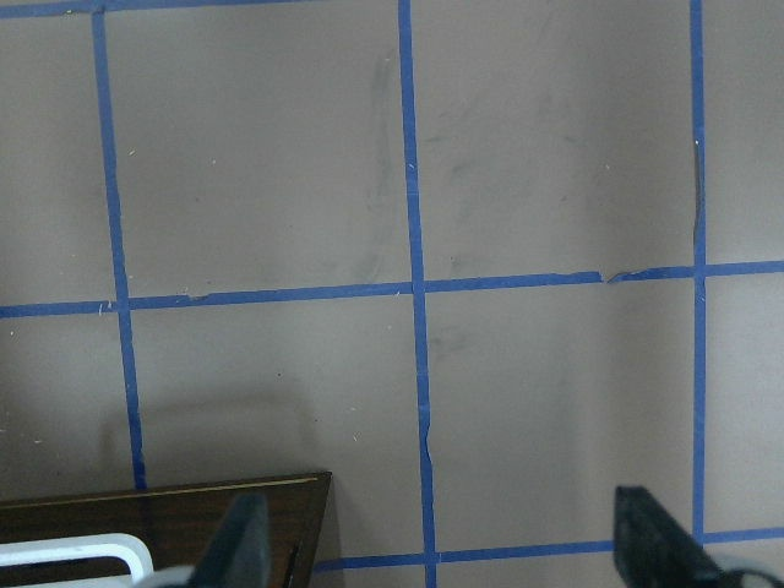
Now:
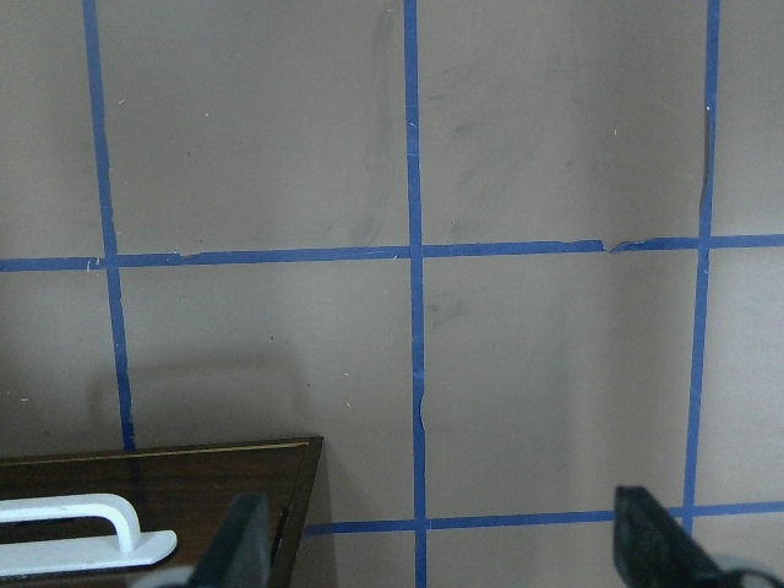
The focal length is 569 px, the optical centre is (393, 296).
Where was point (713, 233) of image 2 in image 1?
[708, 261]
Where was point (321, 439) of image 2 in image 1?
[329, 474]
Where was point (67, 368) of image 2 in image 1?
[80, 409]
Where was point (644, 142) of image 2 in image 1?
[636, 176]
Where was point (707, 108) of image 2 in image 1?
[696, 142]
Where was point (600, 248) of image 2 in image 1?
[598, 279]
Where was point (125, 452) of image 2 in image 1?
[136, 492]
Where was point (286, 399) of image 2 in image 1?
[294, 436]
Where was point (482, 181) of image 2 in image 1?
[480, 218]
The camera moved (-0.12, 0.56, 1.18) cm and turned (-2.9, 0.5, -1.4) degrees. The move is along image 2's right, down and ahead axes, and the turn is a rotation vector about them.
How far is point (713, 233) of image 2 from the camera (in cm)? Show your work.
In image 1: (708, 261)
Lens distortion: small
Corrected for the turn = (708, 261) rotated by (2.9, -0.5, 1.4) degrees = (704, 240)
Shift in x = 704 - 713 = -9 px, too small to triangulate
Depth ~ 46.7 cm
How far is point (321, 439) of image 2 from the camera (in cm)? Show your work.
In image 1: (329, 474)
Lens distortion: small
Corrected for the turn = (329, 474) rotated by (2.9, -0.5, 1.4) degrees = (321, 441)
Shift in y = 441 - 439 = 2 px, too small to triangulate
Depth ~ 47.9 cm
